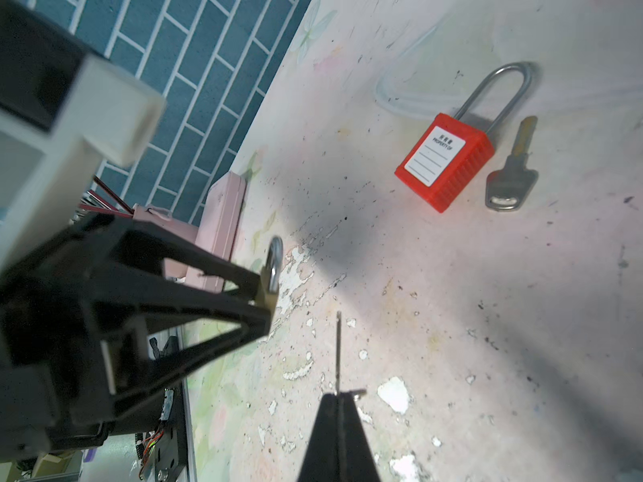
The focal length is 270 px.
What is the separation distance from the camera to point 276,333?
0.869ft

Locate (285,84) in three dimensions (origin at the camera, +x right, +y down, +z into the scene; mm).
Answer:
(-55, -232, 446)

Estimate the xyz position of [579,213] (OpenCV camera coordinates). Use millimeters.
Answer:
(120, -12, 121)

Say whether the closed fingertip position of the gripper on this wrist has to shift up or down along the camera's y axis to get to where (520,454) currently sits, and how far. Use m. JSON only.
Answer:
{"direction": "down", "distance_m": 0.033}

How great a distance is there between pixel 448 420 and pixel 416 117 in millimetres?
196

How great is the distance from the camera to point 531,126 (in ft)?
0.488

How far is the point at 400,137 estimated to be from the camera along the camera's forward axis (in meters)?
0.222

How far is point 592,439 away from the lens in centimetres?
9.7

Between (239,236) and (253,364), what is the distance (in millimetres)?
183

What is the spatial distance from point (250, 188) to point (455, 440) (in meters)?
0.383

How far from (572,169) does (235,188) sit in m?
0.391

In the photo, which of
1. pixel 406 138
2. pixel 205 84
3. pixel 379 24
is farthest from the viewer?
pixel 205 84

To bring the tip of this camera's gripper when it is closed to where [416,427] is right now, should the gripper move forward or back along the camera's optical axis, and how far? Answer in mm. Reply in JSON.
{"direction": "forward", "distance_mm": 53}

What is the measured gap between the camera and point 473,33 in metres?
0.200

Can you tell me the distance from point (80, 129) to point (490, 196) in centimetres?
19.0

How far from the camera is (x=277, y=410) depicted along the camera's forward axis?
230 millimetres

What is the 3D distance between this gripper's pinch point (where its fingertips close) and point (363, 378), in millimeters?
95

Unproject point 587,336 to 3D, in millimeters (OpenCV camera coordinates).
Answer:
(111, 37, 106)

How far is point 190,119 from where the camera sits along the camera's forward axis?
1.738 ft

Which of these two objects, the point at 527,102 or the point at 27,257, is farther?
the point at 527,102

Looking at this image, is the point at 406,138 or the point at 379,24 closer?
the point at 406,138

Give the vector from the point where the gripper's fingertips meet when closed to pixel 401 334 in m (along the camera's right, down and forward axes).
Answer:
(0.048, 0.002, 0.076)

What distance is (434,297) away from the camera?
16.0 cm

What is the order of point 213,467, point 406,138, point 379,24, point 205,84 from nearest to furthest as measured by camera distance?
point 406,138 < point 213,467 < point 379,24 < point 205,84

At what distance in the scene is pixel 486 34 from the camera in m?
0.192

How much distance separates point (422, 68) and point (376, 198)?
0.360ft

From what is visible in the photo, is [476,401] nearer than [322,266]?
Yes
